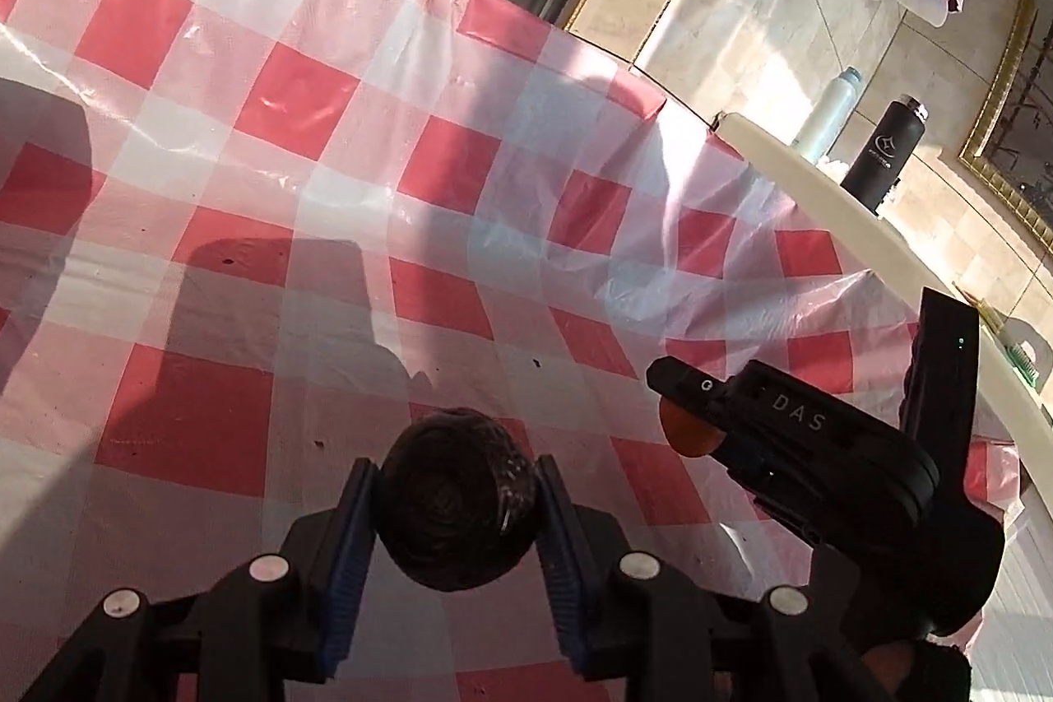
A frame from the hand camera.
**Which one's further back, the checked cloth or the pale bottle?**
The pale bottle.

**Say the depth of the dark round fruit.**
0.104 m.

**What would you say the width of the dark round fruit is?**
0.038 m.

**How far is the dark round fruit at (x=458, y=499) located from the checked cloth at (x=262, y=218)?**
0.213 m.

